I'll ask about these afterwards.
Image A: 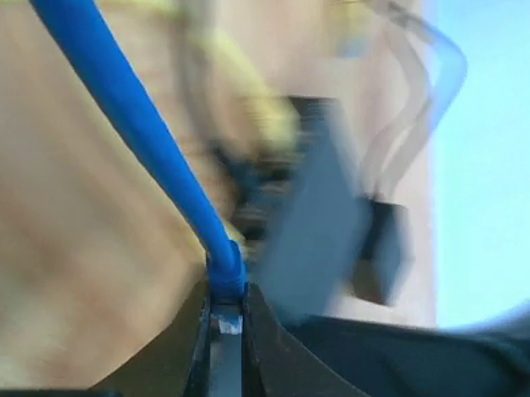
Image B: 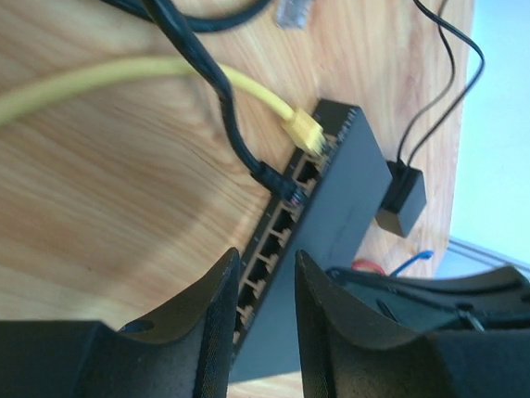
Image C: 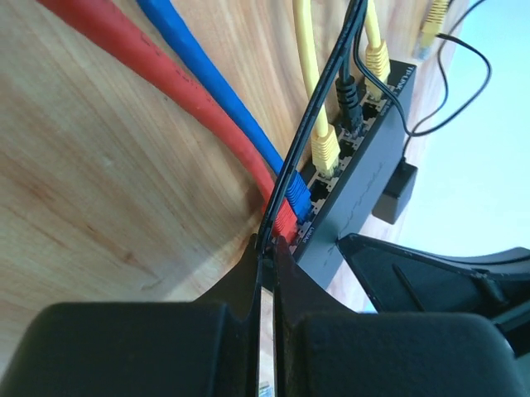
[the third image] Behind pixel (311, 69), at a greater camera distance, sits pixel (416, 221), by 68.0 centimeters.
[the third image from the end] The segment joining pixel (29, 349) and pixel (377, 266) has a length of 24.4 centimeters.
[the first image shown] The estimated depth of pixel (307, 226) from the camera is 23.5 centimeters.
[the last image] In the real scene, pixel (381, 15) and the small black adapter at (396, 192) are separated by 19.5 centimeters, point to point.
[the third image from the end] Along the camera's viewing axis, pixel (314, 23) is 26.9 centimeters out.
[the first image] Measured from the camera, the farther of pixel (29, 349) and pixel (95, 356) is pixel (95, 356).
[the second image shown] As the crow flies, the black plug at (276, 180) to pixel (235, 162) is 2.1 centimeters.
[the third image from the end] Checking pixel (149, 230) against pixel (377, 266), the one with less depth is pixel (149, 230).
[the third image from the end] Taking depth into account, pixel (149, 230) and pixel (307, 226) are 8.1 centimeters apart.
